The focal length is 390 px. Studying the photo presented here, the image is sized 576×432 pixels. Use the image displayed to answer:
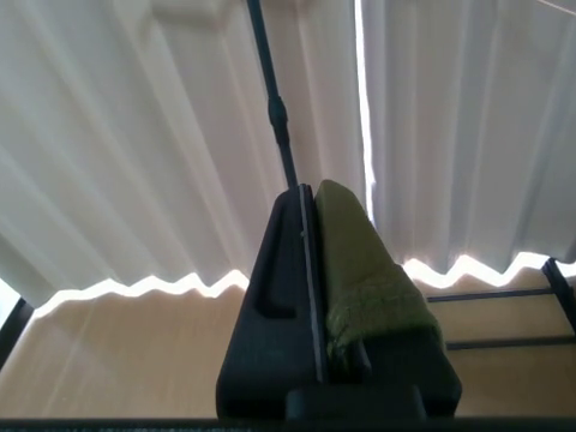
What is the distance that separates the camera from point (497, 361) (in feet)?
3.723

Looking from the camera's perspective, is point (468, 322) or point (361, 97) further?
point (468, 322)

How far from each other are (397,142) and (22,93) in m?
0.924

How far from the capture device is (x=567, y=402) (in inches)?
40.62

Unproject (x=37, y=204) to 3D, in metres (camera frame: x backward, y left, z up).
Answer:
(-1.237, 0.788, 0.036)

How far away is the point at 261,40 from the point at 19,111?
0.719 m

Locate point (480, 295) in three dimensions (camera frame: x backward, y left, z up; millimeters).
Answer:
(-1273, -624, -258)

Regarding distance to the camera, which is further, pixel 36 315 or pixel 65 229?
pixel 36 315

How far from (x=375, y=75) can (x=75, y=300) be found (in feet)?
4.797

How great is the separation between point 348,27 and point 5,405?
1.610 metres

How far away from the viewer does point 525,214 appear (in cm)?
113.3

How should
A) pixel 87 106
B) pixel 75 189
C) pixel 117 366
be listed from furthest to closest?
pixel 117 366
pixel 75 189
pixel 87 106

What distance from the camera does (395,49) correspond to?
821mm

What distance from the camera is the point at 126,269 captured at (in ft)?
4.887

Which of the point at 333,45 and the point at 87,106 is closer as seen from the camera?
the point at 333,45

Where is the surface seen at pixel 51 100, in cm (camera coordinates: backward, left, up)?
(-94.8, 57.2, 28.1)

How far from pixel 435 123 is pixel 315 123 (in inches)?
11.40

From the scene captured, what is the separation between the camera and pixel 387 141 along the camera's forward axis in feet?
3.231

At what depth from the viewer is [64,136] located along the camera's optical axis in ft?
3.366

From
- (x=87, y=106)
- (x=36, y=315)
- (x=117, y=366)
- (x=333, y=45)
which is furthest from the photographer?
(x=36, y=315)

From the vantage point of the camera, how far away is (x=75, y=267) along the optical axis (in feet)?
4.942

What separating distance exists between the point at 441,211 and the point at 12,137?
1203 mm

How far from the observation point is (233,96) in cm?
92.6
